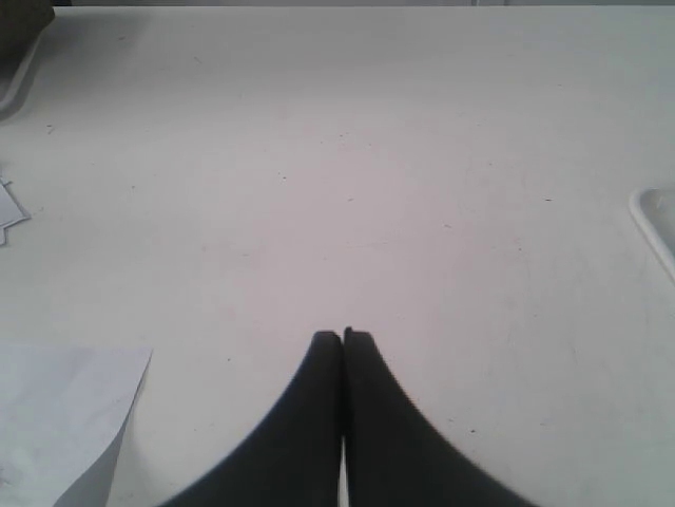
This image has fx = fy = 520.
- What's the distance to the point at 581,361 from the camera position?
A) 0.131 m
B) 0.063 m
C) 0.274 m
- C
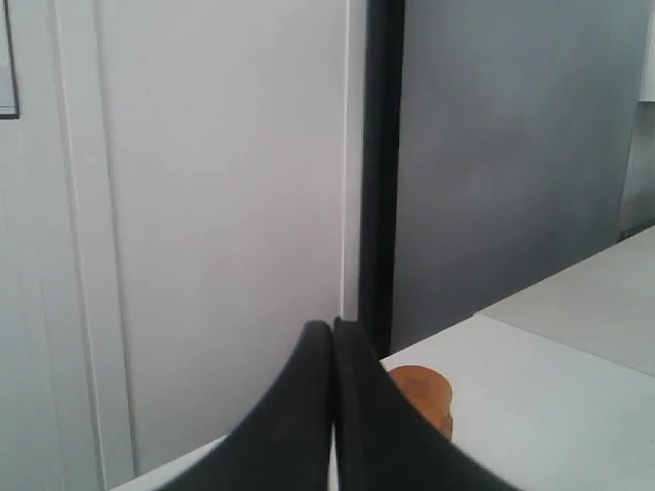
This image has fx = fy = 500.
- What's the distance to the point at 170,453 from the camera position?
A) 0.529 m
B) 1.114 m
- B
